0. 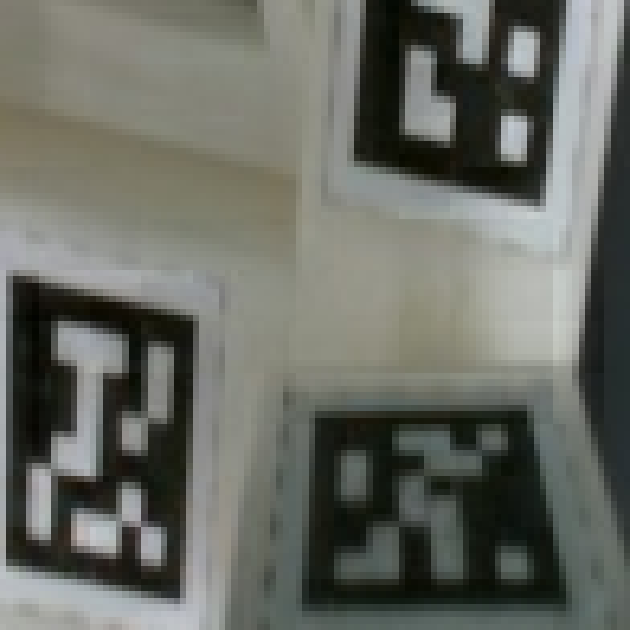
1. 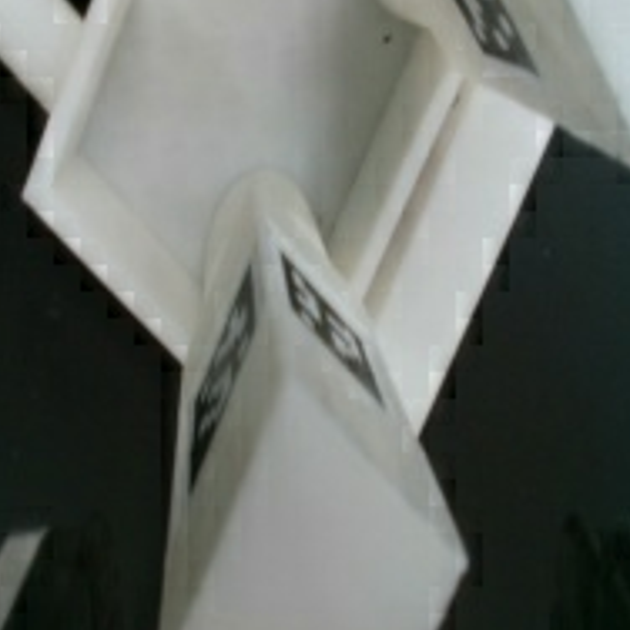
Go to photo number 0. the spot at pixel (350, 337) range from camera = 105mm.
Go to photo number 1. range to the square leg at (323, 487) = 67mm.
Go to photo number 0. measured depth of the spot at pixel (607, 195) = 204mm.
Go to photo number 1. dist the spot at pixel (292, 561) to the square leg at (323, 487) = 7mm.
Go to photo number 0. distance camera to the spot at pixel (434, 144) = 100mm.
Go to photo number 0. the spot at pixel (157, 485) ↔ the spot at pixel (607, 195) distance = 123mm.
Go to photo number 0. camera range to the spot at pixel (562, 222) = 101mm.
